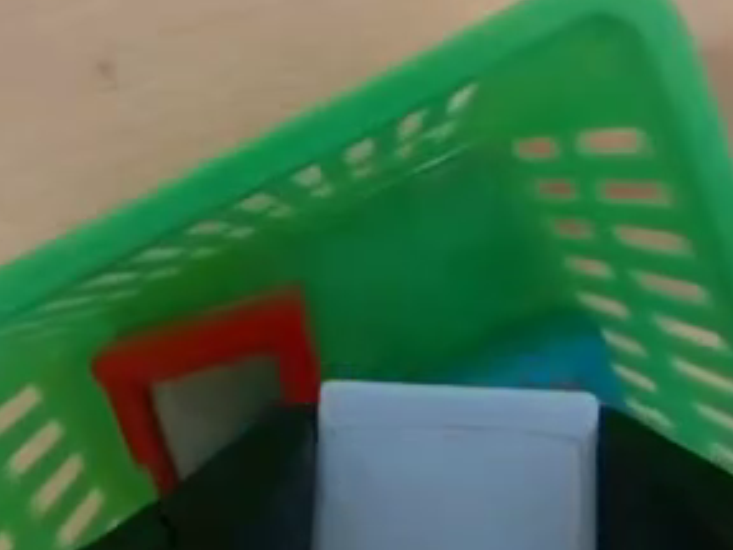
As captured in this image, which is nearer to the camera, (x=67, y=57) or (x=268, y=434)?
(x=268, y=434)

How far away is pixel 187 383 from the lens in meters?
0.133

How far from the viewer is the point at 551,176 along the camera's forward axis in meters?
0.134

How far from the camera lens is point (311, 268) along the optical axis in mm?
146

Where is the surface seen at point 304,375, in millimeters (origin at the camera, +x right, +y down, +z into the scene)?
(-10, 16, 130)

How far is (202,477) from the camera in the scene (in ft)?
0.266

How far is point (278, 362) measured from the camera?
5.13 inches

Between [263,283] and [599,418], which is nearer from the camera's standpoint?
[599,418]

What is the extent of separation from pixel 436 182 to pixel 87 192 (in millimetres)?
61

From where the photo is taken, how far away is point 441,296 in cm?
14.8

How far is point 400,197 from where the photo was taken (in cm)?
14.5

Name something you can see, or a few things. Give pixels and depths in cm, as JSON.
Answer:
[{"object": "pale blue-white block", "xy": [454, 546], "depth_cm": 9.0}]

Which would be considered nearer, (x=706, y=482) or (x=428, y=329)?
(x=706, y=482)

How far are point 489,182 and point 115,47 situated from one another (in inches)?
2.67

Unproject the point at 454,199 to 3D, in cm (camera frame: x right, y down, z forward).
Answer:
(1.5, -1.3, 14.6)

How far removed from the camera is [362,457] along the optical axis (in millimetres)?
91

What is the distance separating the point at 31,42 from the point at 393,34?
6.1 cm

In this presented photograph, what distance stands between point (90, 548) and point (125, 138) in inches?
3.56
